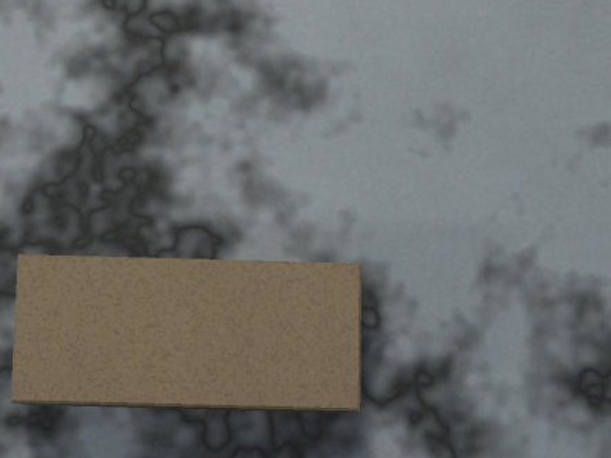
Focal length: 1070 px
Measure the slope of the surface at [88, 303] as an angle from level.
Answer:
0 deg
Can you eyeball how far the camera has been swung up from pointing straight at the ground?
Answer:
12 deg
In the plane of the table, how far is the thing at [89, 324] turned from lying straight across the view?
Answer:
1 deg
